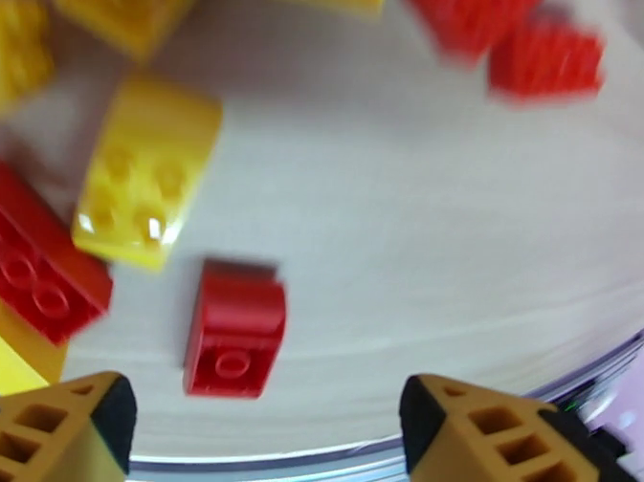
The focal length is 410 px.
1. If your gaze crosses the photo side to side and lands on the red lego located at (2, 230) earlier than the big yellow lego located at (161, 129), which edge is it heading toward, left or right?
right
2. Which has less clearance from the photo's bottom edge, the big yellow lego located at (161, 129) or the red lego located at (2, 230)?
the red lego
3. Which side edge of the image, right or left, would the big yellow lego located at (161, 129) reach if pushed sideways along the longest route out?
right
